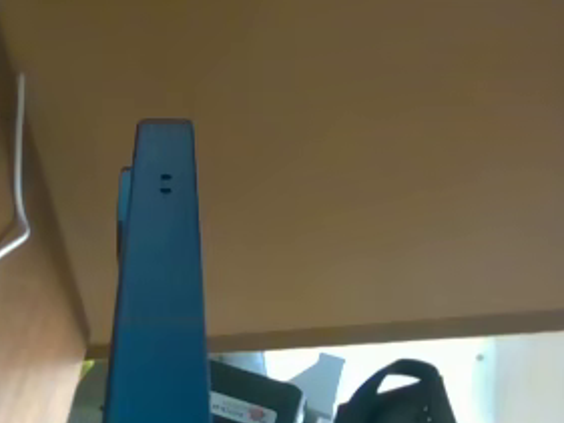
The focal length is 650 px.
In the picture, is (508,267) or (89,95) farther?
(508,267)

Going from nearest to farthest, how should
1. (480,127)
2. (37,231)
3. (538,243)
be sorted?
(37,231) < (480,127) < (538,243)

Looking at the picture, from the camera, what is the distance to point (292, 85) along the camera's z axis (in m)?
0.861

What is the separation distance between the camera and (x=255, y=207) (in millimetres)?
926

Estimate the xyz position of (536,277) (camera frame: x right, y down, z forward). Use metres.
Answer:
(0.348, 0.094, 0.973)

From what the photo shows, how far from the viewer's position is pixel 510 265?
96.6cm

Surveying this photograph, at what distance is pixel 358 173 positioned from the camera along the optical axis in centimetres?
90.9

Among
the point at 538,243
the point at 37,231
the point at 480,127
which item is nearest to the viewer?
the point at 37,231

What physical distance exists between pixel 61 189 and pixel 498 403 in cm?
272.7

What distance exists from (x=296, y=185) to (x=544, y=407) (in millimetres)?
2671

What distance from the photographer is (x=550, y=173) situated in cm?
91.5

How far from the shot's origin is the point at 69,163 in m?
0.897

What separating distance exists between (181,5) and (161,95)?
115mm

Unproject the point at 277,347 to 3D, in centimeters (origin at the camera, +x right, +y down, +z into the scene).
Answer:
(-0.8, 21.0, 100.8)

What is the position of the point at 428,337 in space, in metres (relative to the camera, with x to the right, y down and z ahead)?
(0.211, 0.188, 1.000)

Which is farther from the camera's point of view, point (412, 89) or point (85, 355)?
point (85, 355)

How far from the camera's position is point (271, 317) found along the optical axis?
39.50 inches

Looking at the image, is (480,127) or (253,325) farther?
(253,325)

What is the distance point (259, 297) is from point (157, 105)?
32.6 centimetres

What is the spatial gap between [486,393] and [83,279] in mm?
2532

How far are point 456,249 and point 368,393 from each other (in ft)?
2.220

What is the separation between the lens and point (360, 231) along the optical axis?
94.3cm

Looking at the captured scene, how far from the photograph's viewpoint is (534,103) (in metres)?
0.882
